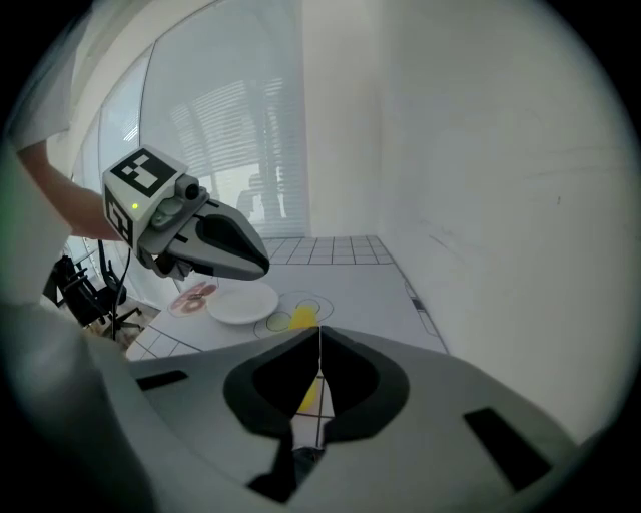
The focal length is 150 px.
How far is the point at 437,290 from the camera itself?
0.710 feet

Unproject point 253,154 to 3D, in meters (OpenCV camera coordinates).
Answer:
(-0.270, -0.397, 0.514)

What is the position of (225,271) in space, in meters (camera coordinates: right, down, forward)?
(-0.093, 0.017, 0.132)

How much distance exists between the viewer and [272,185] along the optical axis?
56.9 cm

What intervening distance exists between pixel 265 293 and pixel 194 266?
206 mm

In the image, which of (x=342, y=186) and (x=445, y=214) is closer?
(x=445, y=214)

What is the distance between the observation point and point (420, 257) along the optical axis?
0.279 metres

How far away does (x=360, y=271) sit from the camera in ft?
1.248

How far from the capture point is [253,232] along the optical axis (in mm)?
172

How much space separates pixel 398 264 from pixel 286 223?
46.6 cm

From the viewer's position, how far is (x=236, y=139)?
0.484m

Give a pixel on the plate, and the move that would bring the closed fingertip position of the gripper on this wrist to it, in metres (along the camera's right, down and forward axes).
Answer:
(241, 304), offset (-0.160, 0.055, 0.182)

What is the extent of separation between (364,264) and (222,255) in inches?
13.89

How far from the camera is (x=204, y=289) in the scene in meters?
0.335

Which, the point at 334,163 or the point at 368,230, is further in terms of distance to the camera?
the point at 368,230

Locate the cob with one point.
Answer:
[301,320]

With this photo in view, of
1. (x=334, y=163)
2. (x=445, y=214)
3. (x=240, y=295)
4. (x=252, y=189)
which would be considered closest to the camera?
(x=445, y=214)

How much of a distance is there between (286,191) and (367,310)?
524 millimetres

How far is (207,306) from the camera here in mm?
257
